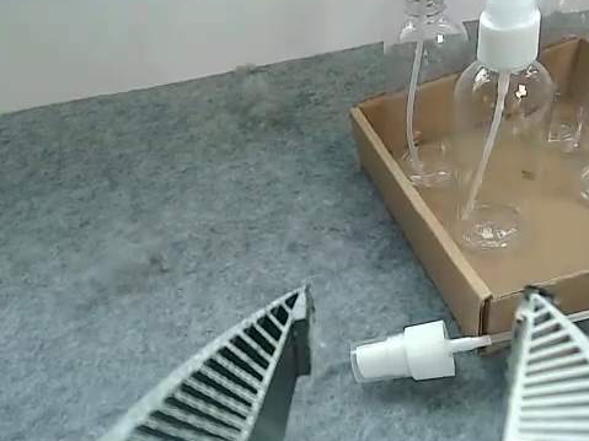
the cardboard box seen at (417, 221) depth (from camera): 25 cm
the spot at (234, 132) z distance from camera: 39 cm
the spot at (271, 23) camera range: 43 cm
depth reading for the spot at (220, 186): 35 cm
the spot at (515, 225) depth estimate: 28 cm
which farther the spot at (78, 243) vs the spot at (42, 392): the spot at (78, 243)
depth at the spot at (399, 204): 28 cm
